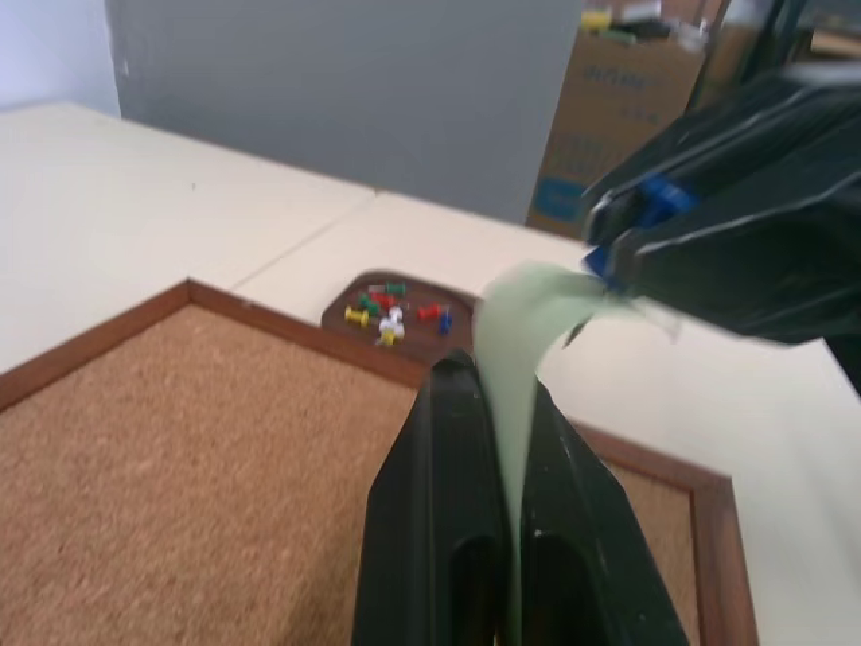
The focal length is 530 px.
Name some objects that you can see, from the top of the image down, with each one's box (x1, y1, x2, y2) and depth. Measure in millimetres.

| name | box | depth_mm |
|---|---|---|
| brown wooden tray | [320, 271, 476, 366] | 289 |
| cork board | [0, 288, 718, 646] | 189 |
| red push pin | [417, 304, 448, 320] | 313 |
| yellow push pin | [344, 306, 370, 327] | 294 |

